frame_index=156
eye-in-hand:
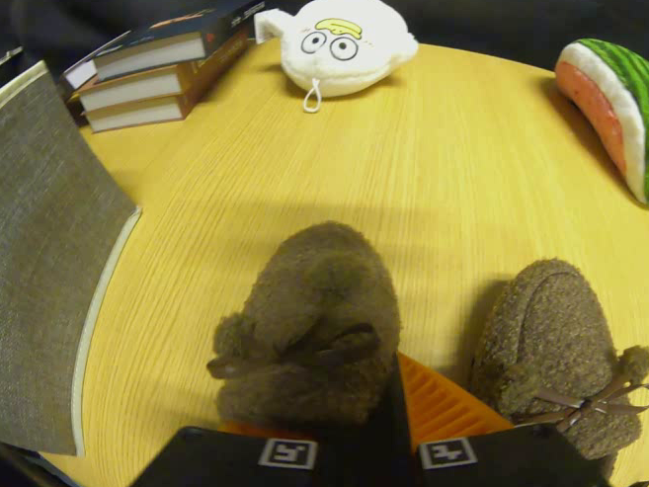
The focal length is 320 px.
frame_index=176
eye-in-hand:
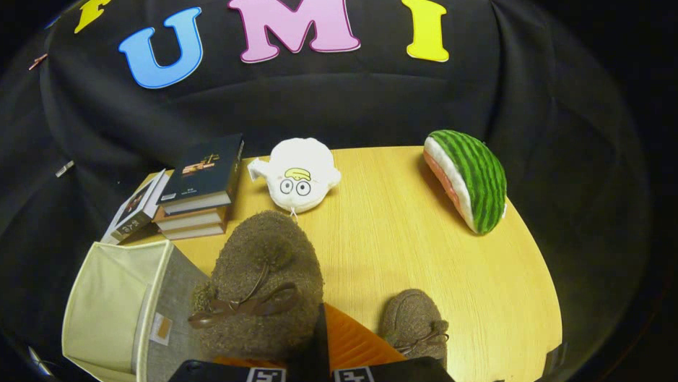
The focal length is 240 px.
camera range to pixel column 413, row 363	6cm
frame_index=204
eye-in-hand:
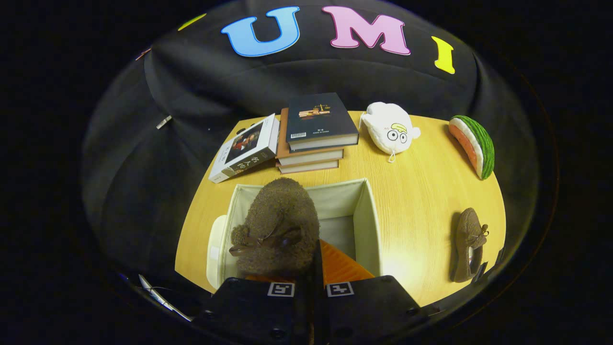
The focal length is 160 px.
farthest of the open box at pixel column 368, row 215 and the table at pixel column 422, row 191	the table
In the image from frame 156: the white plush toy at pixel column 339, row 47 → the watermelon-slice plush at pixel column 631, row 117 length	31cm
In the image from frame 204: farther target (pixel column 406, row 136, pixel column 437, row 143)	pixel column 437, row 143
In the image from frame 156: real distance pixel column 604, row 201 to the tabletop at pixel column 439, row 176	17cm
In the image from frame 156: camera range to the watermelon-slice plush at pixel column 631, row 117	18cm
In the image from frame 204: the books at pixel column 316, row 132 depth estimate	34cm
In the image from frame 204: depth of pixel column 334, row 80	53cm
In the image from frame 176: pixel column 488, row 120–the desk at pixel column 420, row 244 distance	76cm
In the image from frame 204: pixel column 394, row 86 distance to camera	51cm
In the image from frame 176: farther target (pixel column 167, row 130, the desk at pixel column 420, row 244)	pixel column 167, row 130
